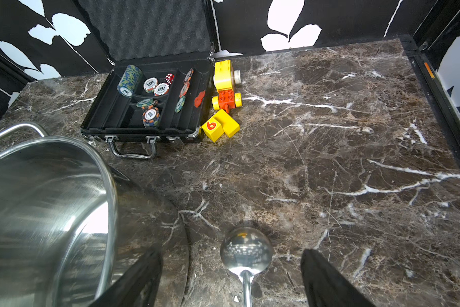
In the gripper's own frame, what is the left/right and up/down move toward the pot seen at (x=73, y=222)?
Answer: 26.6 cm left, then 13.4 cm down.
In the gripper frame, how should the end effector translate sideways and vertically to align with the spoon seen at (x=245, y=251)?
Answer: 2.1 cm right, then 11.6 cm down.
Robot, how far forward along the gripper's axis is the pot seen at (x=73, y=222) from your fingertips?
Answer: 15.1 cm.
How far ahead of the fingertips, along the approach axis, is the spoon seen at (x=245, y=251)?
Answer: 8.9 cm.
